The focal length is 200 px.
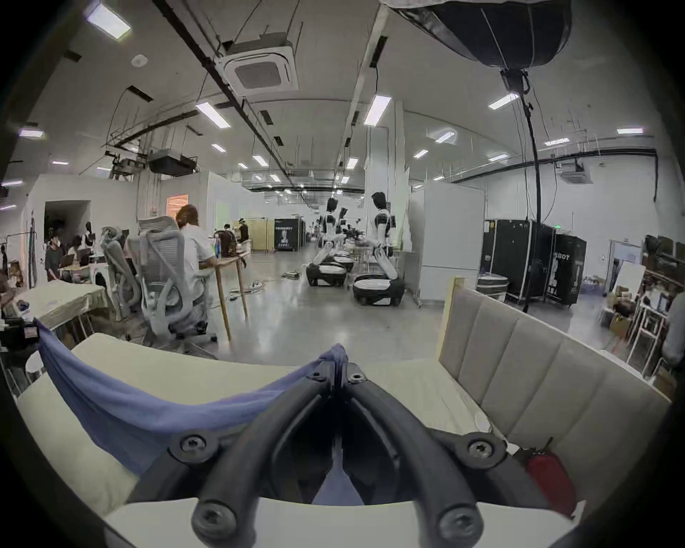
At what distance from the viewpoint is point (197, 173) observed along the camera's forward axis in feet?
15.936

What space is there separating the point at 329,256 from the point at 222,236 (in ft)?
8.396

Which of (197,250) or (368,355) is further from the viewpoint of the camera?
(368,355)

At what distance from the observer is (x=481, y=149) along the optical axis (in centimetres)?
528.5

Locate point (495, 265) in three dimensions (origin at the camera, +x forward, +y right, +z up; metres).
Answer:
(3.273, 3.010, 0.181)

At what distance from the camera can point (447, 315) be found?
747 millimetres

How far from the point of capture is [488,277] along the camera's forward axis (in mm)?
2959

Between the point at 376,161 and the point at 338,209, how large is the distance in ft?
8.386

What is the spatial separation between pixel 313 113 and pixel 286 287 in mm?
5217

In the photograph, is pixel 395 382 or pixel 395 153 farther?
pixel 395 153

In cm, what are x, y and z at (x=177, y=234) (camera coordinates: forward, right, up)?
(93.0, -97.6, 23.8)

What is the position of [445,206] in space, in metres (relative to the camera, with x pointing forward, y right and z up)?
(2.484, 1.412, 0.939)

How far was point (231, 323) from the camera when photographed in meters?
2.010

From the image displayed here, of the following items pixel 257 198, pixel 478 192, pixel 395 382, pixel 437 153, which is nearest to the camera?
pixel 395 382

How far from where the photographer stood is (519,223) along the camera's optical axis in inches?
104.55

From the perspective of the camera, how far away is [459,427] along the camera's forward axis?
433 millimetres

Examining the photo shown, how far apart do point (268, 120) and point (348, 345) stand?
6.631m

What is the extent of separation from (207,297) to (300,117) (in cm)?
613.4

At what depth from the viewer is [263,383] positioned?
636 mm

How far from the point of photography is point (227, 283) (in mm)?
3297

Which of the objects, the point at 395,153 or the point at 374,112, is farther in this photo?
the point at 395,153

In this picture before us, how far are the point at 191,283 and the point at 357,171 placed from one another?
674.4 centimetres

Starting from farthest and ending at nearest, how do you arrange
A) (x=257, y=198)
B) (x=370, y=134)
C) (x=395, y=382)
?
(x=257, y=198)
(x=370, y=134)
(x=395, y=382)
